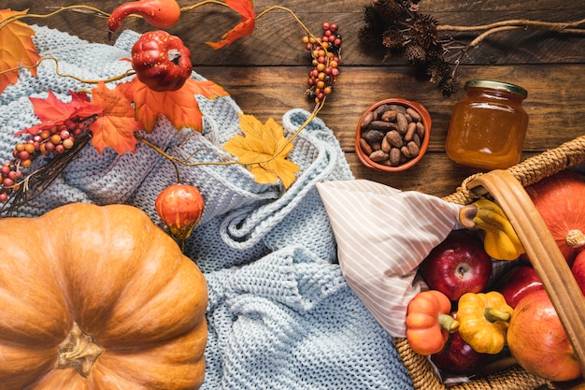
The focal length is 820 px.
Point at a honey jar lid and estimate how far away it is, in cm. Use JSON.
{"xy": [497, 86], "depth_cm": 85.5}
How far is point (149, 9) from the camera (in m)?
0.825
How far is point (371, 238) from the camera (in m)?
0.855
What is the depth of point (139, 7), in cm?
81.9
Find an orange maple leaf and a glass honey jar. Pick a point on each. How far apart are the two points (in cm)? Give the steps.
Orange maple leaf: pixel (171, 103), depth: about 84.3 cm
Glass honey jar: pixel (488, 125), depth: about 88.4 cm
Offset in the image plane: about 33.5 cm
Depth offset = 88.4 - 84.3 = 4.1 cm
Total distance = sqrt(offset in the image plane^2 + depth offset^2) = sqrt(33.5^2 + 4.1^2) = 33.7 cm
